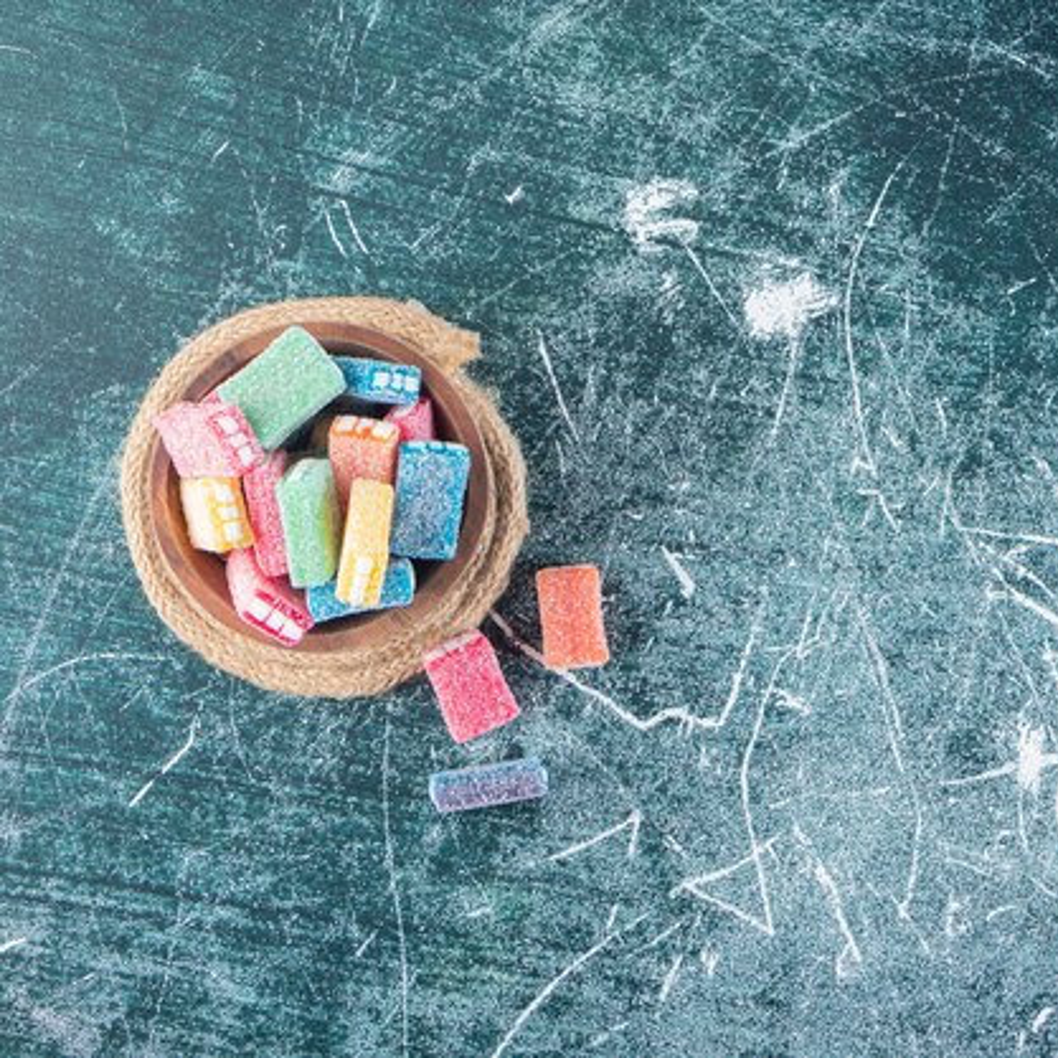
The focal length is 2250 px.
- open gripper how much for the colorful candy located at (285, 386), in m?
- 0.022 m.
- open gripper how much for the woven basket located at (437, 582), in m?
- 0.117 m.
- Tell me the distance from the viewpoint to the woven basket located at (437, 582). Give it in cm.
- 63.8 cm.
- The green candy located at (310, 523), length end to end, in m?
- 0.034 m.
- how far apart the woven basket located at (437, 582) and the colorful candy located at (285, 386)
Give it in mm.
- 69 mm.
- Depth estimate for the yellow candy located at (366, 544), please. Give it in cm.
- 60.9 cm.
